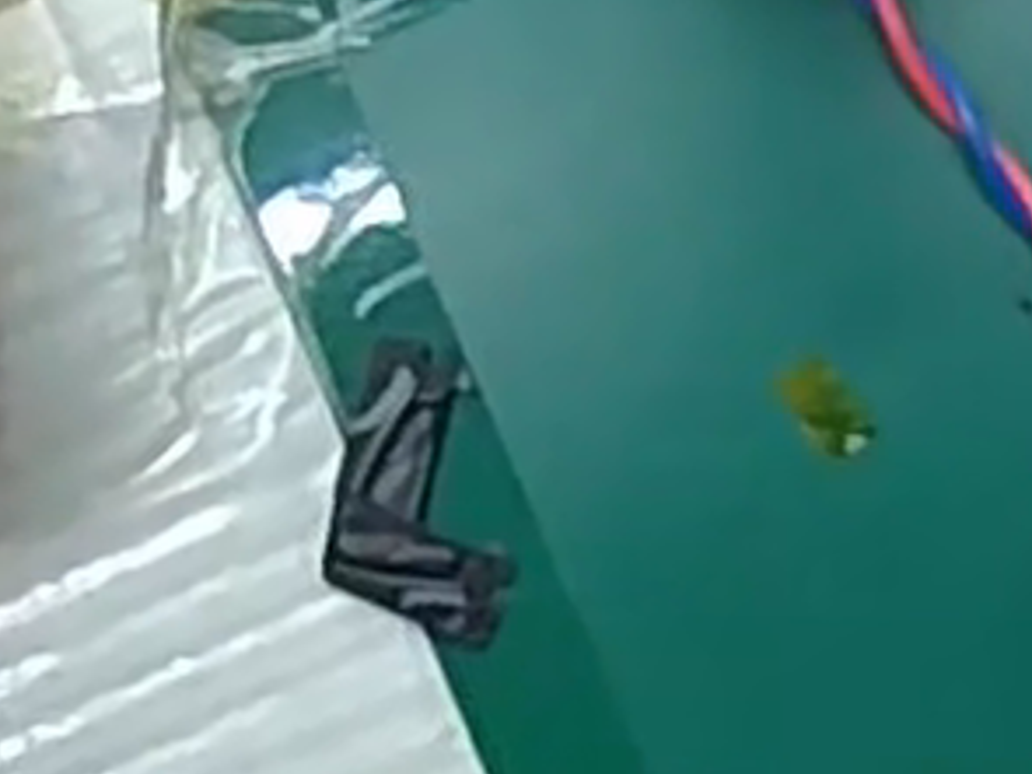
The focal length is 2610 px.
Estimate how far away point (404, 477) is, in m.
0.461
